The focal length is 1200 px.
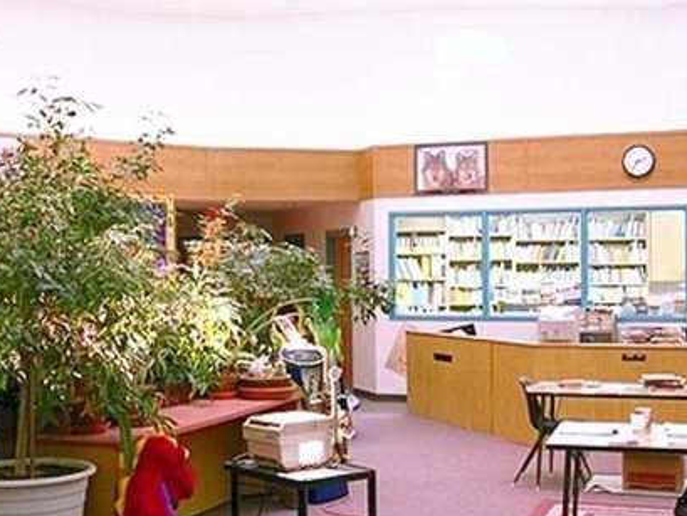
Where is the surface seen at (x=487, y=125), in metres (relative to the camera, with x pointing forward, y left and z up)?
(14.44, -1.72, 1.57)

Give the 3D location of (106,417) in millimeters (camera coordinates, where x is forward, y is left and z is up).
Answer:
(6107, 1219, -822)

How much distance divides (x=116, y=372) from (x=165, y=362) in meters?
0.63

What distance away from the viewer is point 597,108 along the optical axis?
46.6 feet

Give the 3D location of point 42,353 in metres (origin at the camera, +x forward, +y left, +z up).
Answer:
(5.55, 1.40, -0.45)

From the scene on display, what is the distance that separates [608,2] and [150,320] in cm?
989

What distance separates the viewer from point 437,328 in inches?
548

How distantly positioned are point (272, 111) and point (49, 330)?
376 inches

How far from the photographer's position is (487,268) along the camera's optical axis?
1417 cm

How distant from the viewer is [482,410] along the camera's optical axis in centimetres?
1149

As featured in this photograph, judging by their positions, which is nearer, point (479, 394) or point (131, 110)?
point (479, 394)

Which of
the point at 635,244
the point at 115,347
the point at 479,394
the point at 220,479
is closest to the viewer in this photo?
the point at 115,347

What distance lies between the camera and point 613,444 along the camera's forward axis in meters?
6.18

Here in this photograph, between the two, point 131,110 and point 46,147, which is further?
point 131,110

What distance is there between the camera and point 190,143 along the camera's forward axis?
14.4 metres

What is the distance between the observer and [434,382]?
494 inches

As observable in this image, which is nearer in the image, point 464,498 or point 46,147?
point 46,147

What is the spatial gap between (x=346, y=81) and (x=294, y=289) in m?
6.59

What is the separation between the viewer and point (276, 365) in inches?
320

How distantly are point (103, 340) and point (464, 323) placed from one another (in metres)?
8.80

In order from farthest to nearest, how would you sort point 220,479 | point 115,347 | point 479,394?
point 479,394 > point 220,479 > point 115,347

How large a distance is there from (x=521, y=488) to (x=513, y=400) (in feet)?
7.88

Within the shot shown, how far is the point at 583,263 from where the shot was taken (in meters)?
13.9
